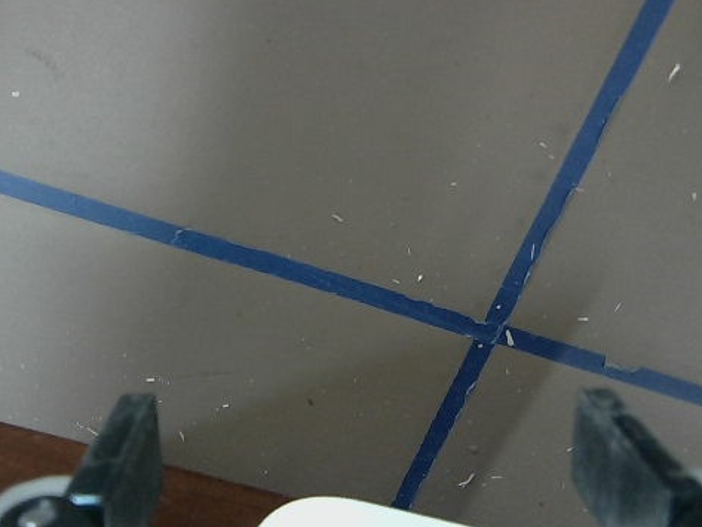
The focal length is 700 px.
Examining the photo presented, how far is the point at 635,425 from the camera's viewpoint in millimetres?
127

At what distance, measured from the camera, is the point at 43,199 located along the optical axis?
27.7 cm

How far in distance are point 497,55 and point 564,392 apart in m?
0.155

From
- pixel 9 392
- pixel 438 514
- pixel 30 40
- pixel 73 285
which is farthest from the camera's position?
pixel 438 514

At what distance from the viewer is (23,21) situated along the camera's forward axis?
24.7cm

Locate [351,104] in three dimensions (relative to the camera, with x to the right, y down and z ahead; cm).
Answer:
(0.0, -6.1, 26.3)

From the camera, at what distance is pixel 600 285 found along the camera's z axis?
298mm

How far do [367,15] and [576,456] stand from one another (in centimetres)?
17.0

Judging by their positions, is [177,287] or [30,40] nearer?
[30,40]

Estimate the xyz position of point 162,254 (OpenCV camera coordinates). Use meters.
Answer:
(-0.079, -0.004, 0.289)

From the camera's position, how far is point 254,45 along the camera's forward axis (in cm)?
25.3

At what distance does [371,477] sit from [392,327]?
8.3 centimetres

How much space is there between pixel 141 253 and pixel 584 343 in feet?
0.638

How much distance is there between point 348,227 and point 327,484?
0.135m

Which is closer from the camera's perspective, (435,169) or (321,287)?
(435,169)

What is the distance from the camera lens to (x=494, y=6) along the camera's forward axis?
24.8 cm

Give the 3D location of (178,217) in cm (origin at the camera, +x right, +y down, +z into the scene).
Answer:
(-7.1, -1.9, 28.1)

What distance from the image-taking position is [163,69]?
0.256m

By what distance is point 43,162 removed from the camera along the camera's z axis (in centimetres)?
27.1

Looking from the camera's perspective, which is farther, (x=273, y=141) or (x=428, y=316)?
(x=428, y=316)

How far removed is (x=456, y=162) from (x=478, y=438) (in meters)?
0.135

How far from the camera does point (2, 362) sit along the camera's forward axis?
0.310 m

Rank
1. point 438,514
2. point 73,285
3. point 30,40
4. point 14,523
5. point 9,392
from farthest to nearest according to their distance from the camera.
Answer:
point 438,514, point 9,392, point 73,285, point 30,40, point 14,523
